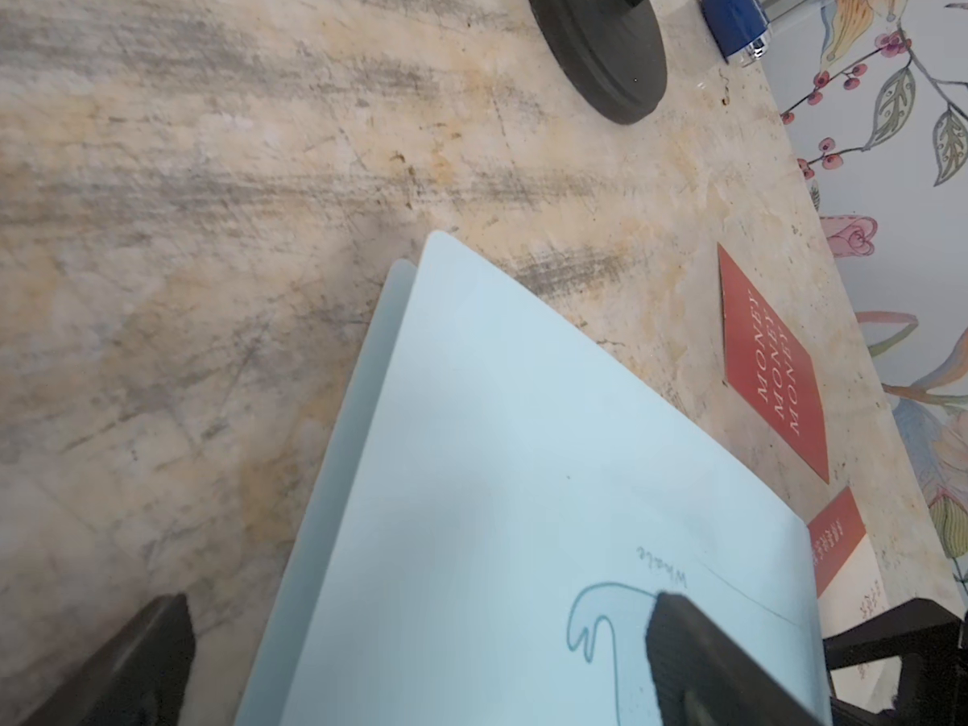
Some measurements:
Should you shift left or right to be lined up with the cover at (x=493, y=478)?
right
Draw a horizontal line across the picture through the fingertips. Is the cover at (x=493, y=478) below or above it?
above
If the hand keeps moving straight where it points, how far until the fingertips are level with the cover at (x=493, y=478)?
4.7 centimeters
